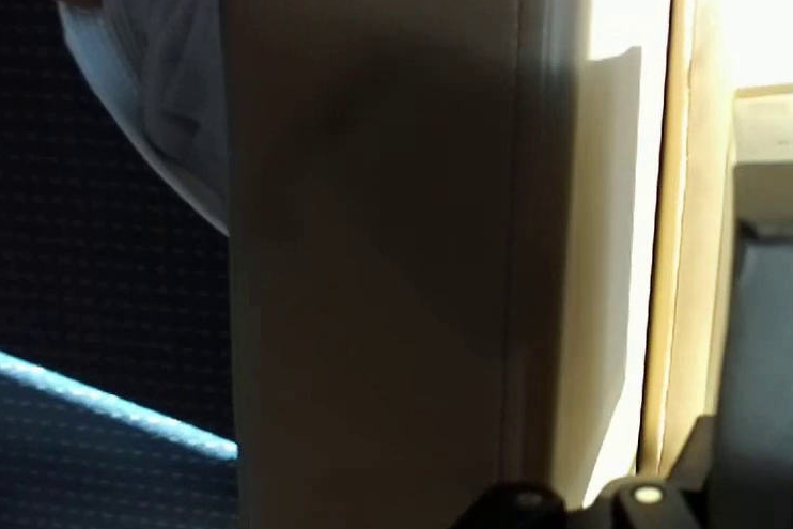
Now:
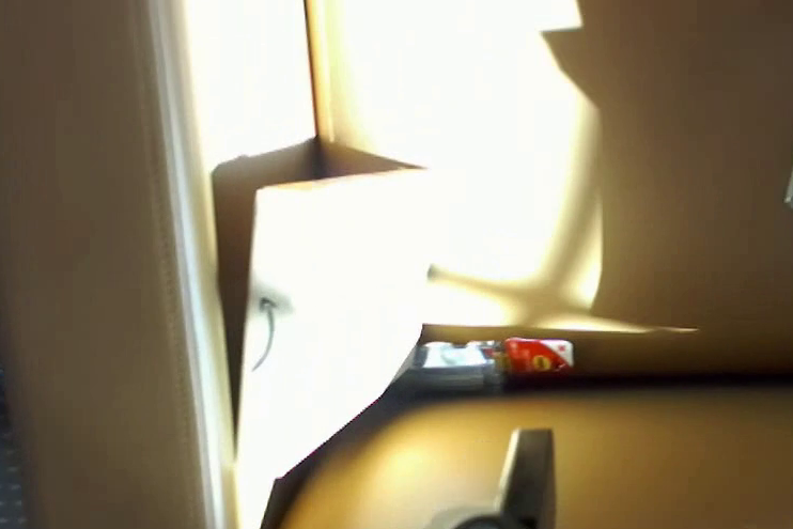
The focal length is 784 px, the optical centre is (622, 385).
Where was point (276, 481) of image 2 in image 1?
out of view
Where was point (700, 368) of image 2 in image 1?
out of view
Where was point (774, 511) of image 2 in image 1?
out of view
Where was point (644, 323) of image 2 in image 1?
out of view
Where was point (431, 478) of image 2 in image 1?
out of view
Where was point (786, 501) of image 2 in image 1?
out of view
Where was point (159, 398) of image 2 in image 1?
out of view
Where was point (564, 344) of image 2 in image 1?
out of view
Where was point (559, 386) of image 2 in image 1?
out of view
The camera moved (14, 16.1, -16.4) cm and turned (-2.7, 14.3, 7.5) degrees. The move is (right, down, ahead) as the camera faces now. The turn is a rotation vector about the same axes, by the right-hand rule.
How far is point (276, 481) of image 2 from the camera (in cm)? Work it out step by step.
Same point in image 1: out of view, so can't triangulate
Estimated depth ≈ 53.7 cm
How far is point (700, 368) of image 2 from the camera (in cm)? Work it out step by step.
Same point in image 1: out of view, so can't triangulate
Estimated depth ≈ 72.5 cm
